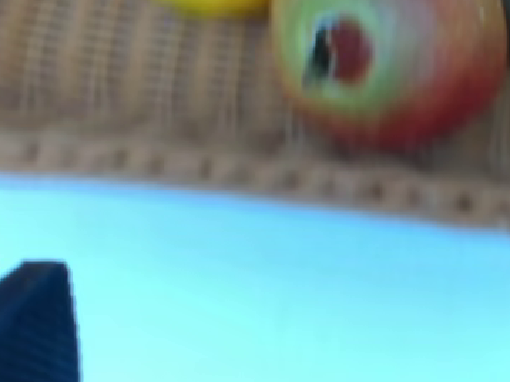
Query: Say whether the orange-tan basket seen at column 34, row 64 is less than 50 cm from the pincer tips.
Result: yes
